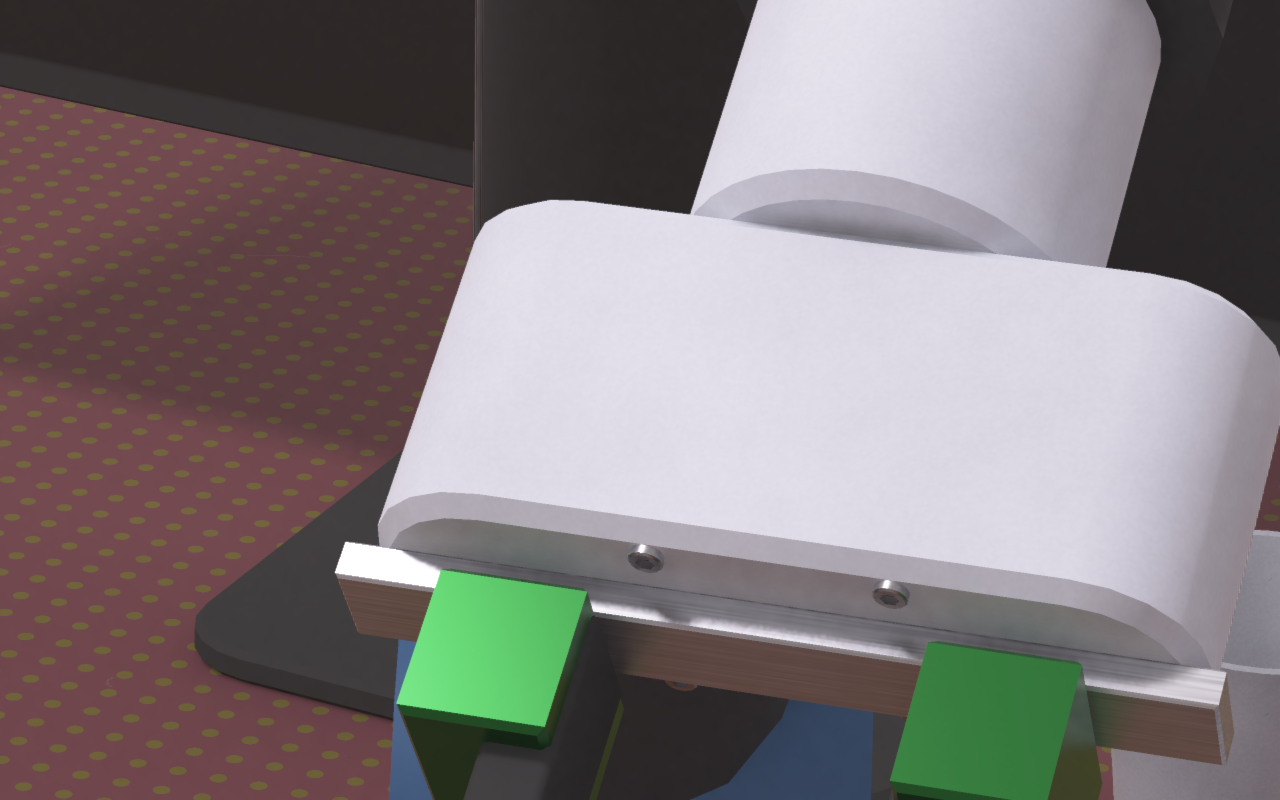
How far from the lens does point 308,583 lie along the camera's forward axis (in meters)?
1.54

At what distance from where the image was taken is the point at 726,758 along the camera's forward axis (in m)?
1.18

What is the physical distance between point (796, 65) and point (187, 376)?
959mm

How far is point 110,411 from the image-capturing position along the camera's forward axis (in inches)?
65.74

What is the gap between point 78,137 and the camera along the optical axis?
6.162 feet

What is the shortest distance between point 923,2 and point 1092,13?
1.01 inches

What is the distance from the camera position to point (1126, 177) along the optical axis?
76.7 centimetres

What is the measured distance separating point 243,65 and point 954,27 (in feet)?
2.61

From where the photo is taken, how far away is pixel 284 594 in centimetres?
153.6

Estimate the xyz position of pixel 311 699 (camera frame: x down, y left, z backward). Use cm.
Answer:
(8.3, 9.2, -149.8)

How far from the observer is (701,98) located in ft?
3.47

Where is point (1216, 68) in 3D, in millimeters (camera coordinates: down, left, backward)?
(-86, -150, -1395)

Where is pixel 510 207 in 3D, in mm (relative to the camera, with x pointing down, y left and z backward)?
(-39, 26, -1092)

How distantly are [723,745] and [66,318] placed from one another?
0.60 metres

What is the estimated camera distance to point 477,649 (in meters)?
0.72

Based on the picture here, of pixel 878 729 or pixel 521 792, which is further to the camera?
pixel 878 729

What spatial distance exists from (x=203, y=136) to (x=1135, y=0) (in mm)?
1139

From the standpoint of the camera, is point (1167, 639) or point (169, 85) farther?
point (169, 85)

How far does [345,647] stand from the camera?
4.943ft

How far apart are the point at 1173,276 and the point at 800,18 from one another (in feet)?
2.22

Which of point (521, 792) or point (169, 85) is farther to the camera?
point (169, 85)
